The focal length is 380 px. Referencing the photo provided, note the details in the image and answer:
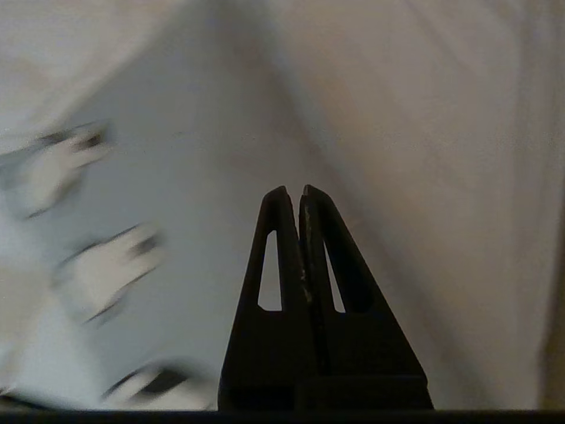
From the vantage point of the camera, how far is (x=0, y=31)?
57.0cm

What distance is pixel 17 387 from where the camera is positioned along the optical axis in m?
0.441

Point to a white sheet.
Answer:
(452, 176)

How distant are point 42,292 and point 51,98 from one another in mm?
279

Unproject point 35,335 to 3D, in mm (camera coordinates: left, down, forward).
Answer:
(302, 151, 445)

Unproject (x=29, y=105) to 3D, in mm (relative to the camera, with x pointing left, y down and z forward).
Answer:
(369, -155, 532)

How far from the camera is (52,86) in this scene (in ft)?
1.771

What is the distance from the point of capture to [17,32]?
569mm

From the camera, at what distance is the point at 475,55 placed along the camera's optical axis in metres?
0.339

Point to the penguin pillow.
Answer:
(188,176)

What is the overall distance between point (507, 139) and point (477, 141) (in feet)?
0.104

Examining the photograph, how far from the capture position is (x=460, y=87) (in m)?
0.331

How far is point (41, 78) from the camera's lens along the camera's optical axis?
1.786 ft

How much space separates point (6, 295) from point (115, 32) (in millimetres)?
403

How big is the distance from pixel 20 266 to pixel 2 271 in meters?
0.025

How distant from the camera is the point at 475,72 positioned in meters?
0.335
